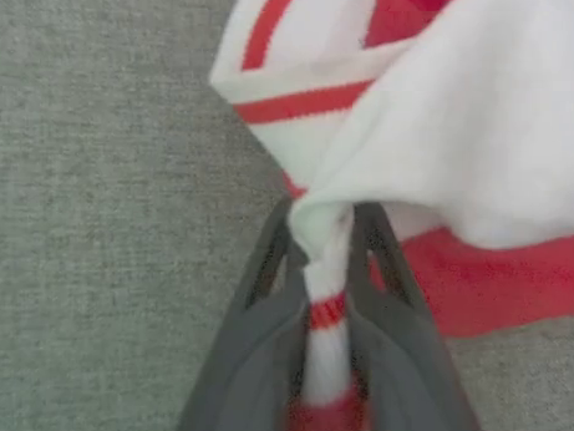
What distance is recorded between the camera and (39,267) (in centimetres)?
12.0

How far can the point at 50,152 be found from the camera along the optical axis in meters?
0.12

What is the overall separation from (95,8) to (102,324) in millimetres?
63

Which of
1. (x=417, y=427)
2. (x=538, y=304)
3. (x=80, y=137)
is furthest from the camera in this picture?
(x=538, y=304)

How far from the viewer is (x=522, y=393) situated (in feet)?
0.48

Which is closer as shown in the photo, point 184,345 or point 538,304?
point 184,345

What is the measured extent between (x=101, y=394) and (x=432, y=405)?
75 mm

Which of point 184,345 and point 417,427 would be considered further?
point 184,345

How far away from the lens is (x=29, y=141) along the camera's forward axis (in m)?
0.12

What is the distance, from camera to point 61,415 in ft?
0.39

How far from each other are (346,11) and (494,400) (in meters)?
0.09

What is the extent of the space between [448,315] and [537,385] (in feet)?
0.10

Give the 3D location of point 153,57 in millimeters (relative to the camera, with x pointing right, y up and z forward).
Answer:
(-28, 33, 129)

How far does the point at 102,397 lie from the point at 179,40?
0.07m

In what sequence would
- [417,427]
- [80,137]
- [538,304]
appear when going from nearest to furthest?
[417,427] → [80,137] → [538,304]

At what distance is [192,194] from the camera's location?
0.13m

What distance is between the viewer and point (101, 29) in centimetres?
12.7

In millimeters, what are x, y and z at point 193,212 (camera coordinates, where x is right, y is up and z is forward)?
(-19, 1, 128)

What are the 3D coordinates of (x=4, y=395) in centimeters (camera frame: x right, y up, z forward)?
(-4.9, -3.1, 11.8)

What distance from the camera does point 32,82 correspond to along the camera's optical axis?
123 mm

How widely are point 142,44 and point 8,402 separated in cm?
7.1

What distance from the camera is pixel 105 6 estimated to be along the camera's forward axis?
0.13 metres

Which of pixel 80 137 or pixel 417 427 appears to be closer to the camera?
pixel 417 427
